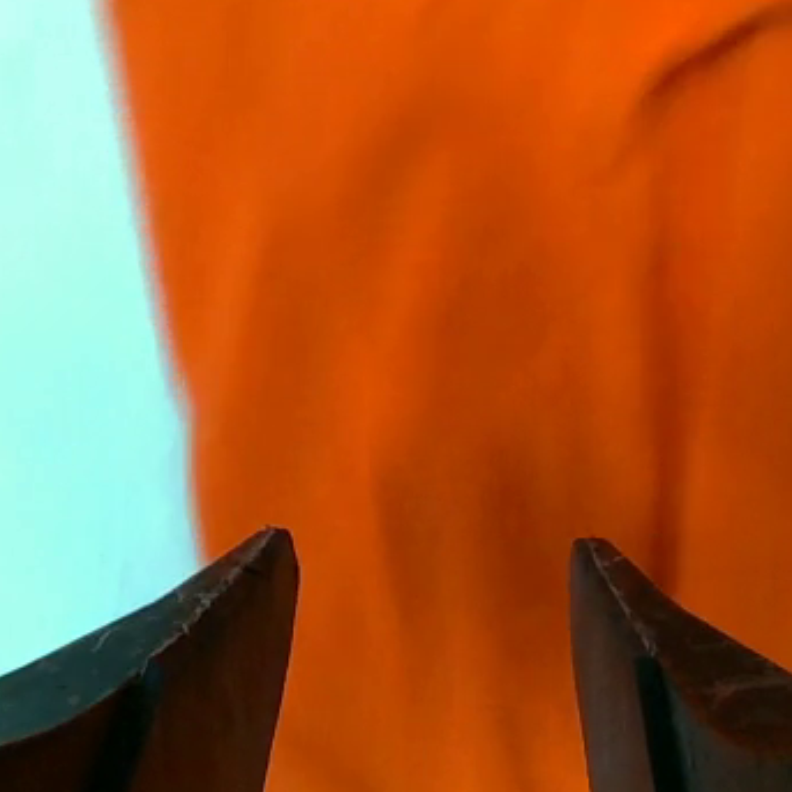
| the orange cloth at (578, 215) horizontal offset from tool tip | Right by 2.5cm. |
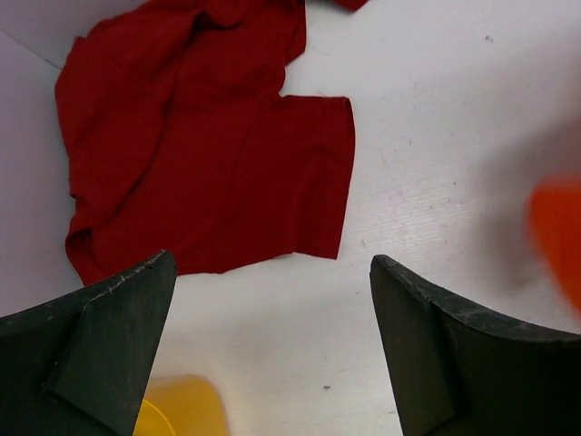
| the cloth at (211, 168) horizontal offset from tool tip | Left by 8.2cm. |
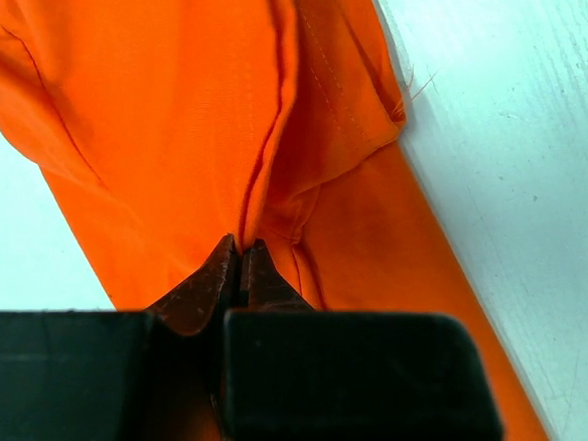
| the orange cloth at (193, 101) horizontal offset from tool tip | Left by 2.5cm. |
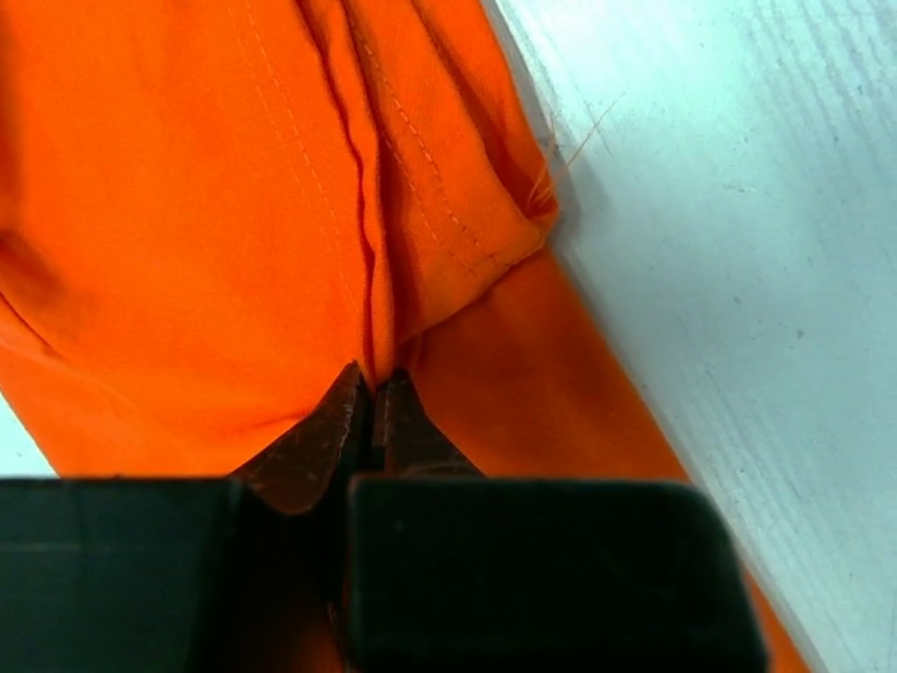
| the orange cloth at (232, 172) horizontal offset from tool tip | Left by 3.7cm. |
